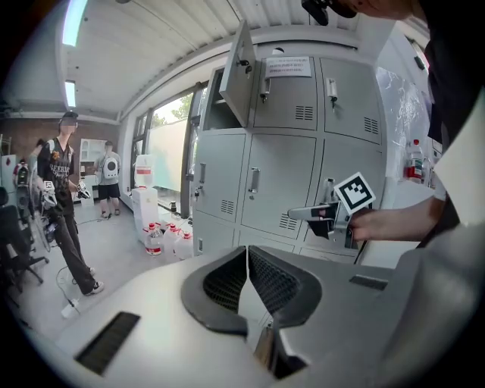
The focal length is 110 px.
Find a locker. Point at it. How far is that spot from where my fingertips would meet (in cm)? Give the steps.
Where the fingertips would meet: at (252, 244), depth ≈ 11.0 cm
Locker: at (280, 167), depth ≈ 44.0 cm
Ahead = object depth - fingertip depth = 44.0 - 11.0 = 33.0 cm
Right of the fingertips ≈ 13.7 cm
Down from the fingertips ≈ -15.2 cm
Distance = √(ahead² + right² + down²) = √(33.0² + 13.7² + (-15.2)²) = 38.8 cm
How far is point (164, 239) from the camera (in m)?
1.158
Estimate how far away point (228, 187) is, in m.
0.539
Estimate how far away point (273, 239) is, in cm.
48.3
